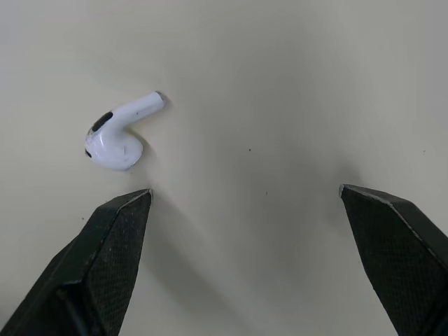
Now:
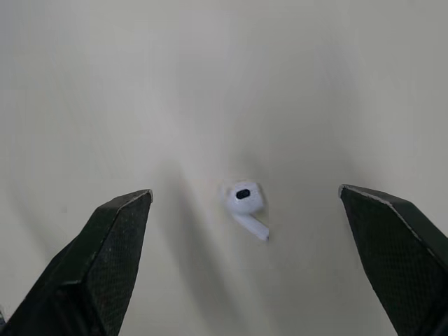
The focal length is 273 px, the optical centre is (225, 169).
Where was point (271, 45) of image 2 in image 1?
out of view
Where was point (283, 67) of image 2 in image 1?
out of view
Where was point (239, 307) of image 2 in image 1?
[156, 240]
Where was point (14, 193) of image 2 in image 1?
out of view
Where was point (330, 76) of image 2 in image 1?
out of view
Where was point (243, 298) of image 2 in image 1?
[158, 227]
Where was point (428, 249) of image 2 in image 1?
on the gripper
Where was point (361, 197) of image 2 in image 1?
on the gripper
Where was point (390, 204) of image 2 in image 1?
on the gripper
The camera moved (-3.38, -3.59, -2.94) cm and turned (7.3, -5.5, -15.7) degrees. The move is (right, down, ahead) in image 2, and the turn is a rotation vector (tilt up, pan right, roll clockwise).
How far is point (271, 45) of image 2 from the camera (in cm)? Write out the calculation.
Same point in image 1: out of view, so can't triangulate
Depth by eye: about 11.9 cm
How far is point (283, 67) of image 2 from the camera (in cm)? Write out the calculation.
Same point in image 1: out of view, so can't triangulate
Depth by eye: about 12.1 cm
